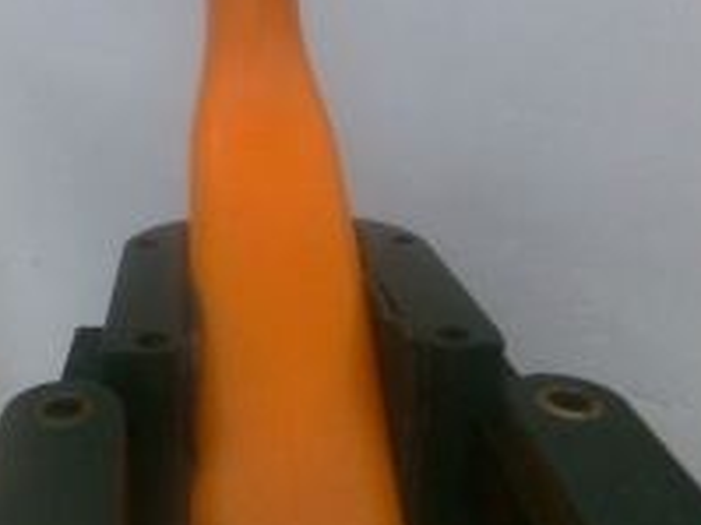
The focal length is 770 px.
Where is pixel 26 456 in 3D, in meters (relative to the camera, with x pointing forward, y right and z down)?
(0.060, -0.027, 0.016)

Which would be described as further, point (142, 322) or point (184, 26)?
point (184, 26)

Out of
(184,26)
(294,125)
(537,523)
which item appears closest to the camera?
(537,523)

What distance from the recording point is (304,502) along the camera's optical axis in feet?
0.247

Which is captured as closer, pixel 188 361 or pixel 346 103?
pixel 188 361

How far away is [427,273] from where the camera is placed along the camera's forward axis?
94mm

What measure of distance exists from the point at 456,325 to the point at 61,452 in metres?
0.041

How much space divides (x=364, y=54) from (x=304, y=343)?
0.492ft

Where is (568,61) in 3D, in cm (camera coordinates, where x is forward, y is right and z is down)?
(22.6, 5.9, -5.6)

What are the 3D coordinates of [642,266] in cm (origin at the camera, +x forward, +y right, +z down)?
(19.1, 6.5, 0.1)

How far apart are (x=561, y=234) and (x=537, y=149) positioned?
0.026 m

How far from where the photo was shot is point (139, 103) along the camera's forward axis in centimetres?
19.9

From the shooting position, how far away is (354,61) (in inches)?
8.55

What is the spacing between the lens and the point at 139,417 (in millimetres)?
74

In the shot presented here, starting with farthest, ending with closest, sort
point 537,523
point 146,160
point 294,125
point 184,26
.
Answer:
1. point 184,26
2. point 146,160
3. point 294,125
4. point 537,523

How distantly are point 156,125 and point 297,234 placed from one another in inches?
4.57

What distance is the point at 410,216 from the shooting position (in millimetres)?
190

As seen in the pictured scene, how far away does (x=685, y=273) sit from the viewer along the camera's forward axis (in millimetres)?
191

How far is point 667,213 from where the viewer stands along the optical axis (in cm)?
20.0

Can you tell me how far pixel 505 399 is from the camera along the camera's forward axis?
0.248 feet

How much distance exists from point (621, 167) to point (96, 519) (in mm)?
180

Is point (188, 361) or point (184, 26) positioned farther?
point (184, 26)

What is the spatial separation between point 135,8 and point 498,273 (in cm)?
13.0
